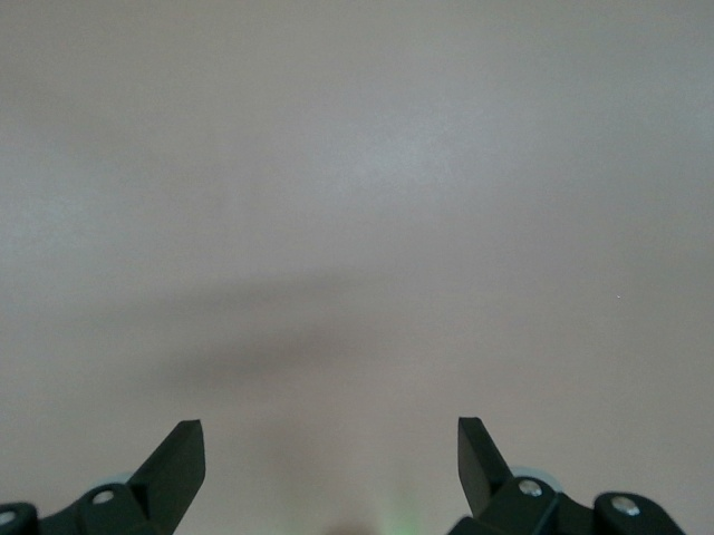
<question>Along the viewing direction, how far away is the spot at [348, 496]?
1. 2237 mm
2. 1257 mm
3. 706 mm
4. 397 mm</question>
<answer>3</answer>
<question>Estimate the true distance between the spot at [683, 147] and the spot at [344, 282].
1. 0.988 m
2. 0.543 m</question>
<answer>2</answer>
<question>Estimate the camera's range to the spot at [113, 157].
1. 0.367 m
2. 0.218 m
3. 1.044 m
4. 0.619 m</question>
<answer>4</answer>
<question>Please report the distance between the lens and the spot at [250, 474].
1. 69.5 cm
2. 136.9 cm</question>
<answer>1</answer>
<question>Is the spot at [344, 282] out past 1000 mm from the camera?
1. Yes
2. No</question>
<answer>2</answer>
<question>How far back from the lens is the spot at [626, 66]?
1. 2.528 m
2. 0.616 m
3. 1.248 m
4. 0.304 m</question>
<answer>2</answer>
